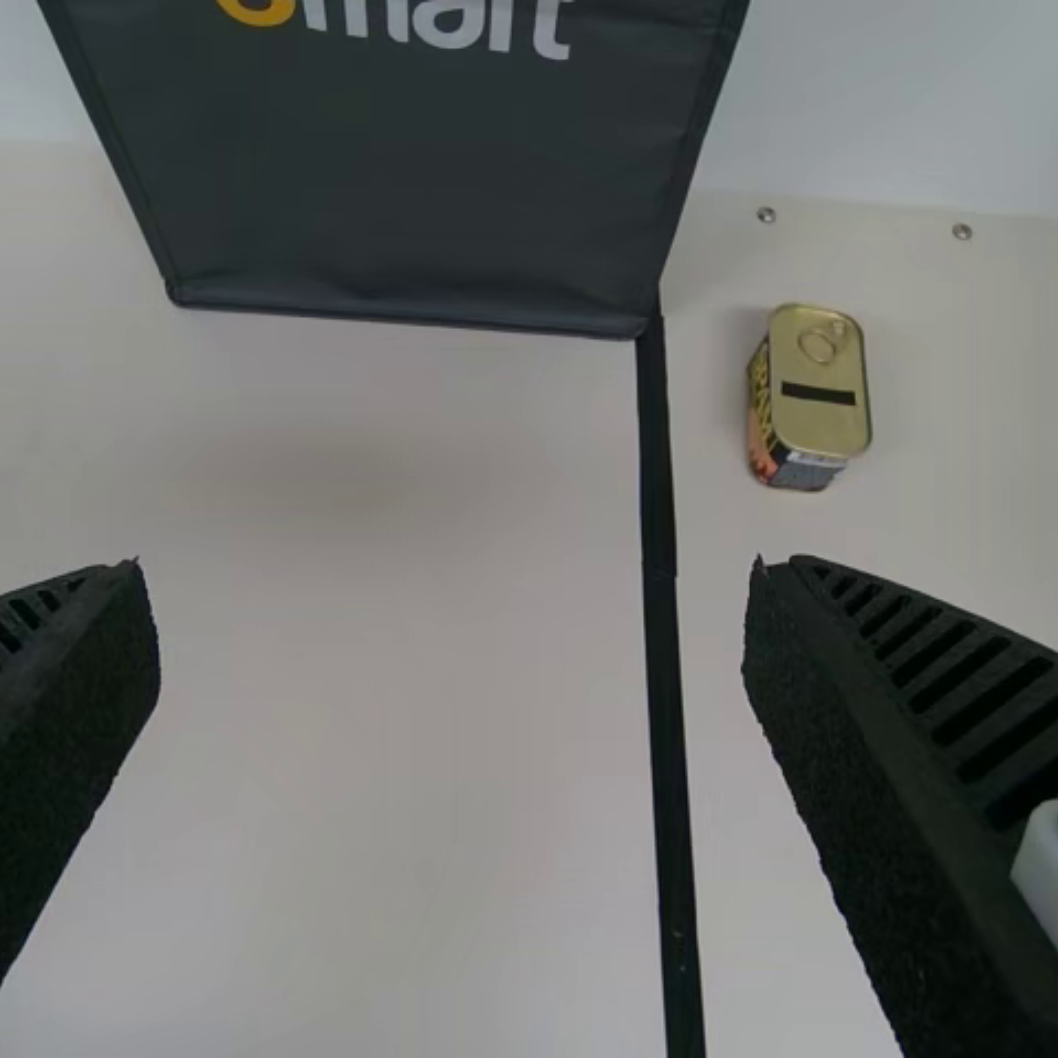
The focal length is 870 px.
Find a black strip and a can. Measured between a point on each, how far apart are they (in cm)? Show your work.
Black strip: at (651, 353), depth ≈ 54.0 cm
Can: at (807, 386), depth ≈ 48.1 cm
Offset in the image plane ≈ 8.3 cm
Depth offset = 54.0 − 48.1 = 5.9 cm
Total distance = √(offset in the image plane² + depth offset²) = √(8.3² + 5.9²) = 10.2 cm
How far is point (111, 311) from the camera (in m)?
0.52
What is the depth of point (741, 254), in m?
0.58
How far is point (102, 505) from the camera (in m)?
0.47
